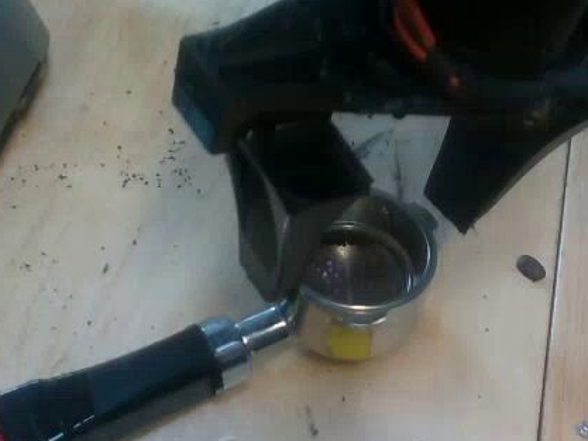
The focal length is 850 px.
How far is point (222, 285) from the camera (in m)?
0.33
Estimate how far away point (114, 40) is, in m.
0.40
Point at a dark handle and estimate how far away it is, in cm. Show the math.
Location: (37, 416)
Endpoints: (96, 365), (114, 419)
Size in pixels = √((114 - 96)² + (419 - 365)²) = 57 px
Actual size ≈ 1.9 cm
Distance from the camera = focal length × actual size / size in pixels = 850 × 1.9 / 57 = 28.3 cm
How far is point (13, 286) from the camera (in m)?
0.33
